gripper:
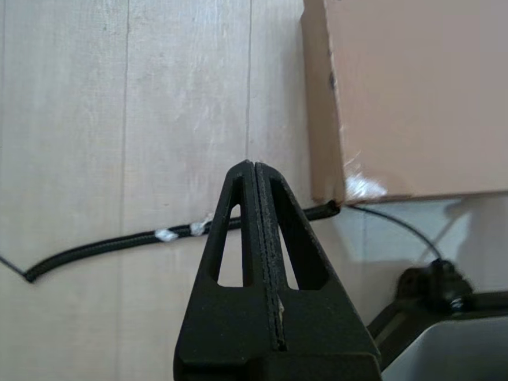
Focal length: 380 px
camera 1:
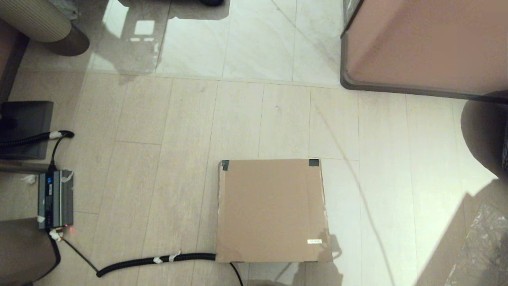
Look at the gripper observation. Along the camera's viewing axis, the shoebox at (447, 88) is 524 millimetres out.
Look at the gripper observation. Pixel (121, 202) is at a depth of 617 millimetres.
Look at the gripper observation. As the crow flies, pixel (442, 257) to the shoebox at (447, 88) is 295 millimetres.
